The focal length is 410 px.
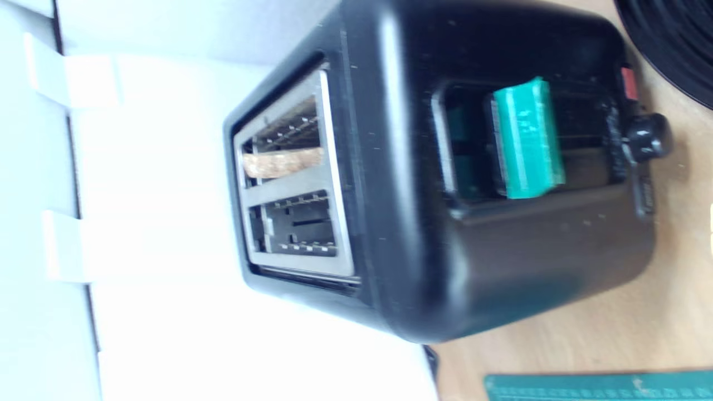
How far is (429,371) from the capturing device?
56.1 centimetres
